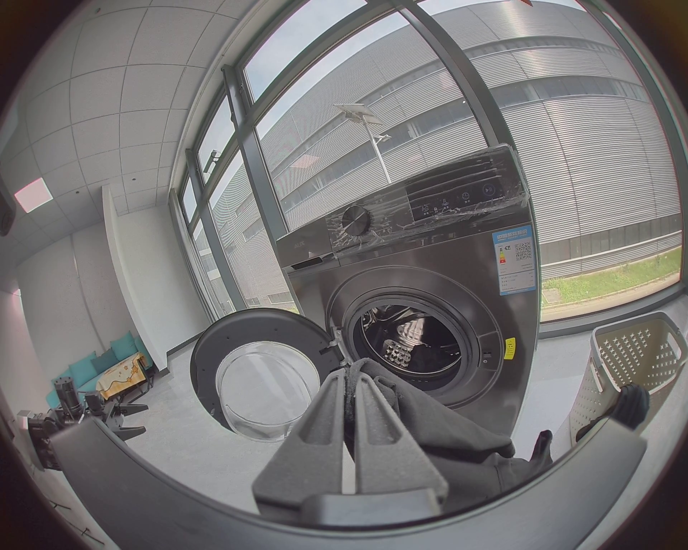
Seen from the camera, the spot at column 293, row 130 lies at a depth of 1.118 m.
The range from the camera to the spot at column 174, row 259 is 2.720 m.
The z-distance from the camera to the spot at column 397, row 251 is 0.338 m.
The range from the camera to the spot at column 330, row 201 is 1.157 m.
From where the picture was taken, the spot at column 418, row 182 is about 0.280 m away.
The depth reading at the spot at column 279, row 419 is 0.410 m.
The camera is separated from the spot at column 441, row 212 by 0.267 m.
